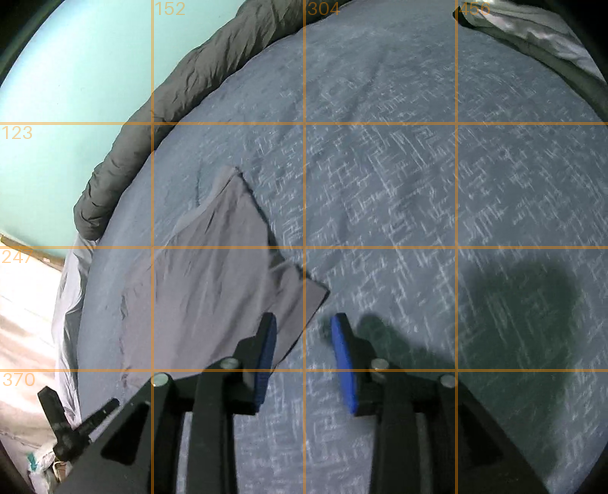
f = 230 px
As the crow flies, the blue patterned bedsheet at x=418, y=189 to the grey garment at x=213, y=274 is 20.7 cm.
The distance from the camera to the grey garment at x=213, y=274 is 23.7 cm.
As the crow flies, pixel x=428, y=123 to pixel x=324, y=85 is 18.3 cm.
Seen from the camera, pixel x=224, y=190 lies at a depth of 28.1 cm.
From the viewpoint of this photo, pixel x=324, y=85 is 26.6 cm away.
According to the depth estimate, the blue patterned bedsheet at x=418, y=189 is 15.1 cm from the camera.
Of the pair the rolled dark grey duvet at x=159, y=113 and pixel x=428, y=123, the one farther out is the rolled dark grey duvet at x=159, y=113.
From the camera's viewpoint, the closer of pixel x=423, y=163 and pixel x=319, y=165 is pixel x=423, y=163.
